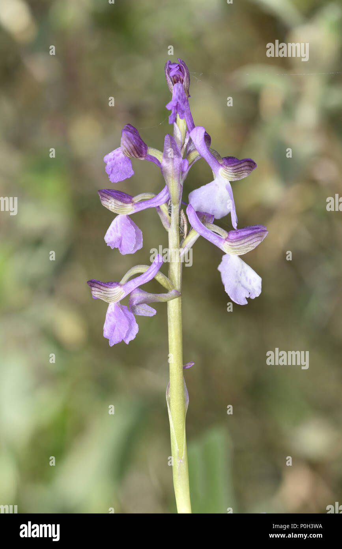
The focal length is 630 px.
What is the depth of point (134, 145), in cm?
14.9
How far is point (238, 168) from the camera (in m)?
0.15
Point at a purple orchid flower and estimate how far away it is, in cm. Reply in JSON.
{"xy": [231, 261], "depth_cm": 15.9}
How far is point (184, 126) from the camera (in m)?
0.15
